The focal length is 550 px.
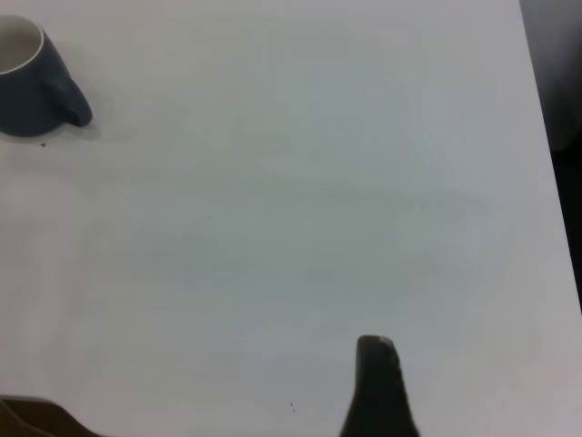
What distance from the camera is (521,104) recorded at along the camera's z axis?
1.948 feet

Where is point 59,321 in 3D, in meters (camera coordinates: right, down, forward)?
(-0.190, 0.083, 0.468)

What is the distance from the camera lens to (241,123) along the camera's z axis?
0.570 meters

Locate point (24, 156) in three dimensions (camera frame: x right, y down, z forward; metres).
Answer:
(-0.254, -0.065, 0.543)

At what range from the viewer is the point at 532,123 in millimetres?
582

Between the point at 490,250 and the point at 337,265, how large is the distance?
14.2 cm

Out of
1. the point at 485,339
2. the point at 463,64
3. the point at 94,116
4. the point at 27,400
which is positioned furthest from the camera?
the point at 463,64

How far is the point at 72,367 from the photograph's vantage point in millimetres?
451

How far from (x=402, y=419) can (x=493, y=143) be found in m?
0.526

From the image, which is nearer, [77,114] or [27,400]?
[27,400]

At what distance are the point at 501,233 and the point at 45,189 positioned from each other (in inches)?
16.92

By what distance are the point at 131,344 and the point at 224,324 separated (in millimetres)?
77

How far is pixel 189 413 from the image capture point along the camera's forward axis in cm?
43.7

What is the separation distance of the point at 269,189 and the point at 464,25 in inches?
12.50

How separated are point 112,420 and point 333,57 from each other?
42.6 centimetres

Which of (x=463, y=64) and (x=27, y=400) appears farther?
(x=463, y=64)

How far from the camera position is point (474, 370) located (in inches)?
18.13

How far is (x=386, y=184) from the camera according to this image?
1.778ft

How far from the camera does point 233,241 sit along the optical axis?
50.8 centimetres

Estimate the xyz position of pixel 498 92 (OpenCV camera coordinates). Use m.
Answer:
(0.229, -0.141, 0.601)

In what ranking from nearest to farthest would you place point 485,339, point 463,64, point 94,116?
point 485,339
point 94,116
point 463,64

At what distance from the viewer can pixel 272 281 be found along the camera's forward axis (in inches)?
19.31
